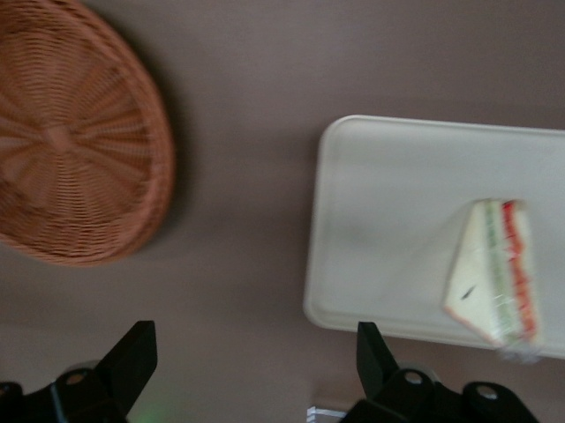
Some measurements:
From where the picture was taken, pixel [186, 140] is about 38.1 cm away.
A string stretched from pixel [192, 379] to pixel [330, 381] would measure 20.9 cm.
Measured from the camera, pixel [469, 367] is 44.5 cm away.
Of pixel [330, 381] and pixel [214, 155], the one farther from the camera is pixel [330, 381].
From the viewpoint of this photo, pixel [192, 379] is 52.1 cm away.
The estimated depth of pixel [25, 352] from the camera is 54.9 cm.
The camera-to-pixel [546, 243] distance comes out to 36.9 cm.
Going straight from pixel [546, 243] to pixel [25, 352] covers 74.9 cm.
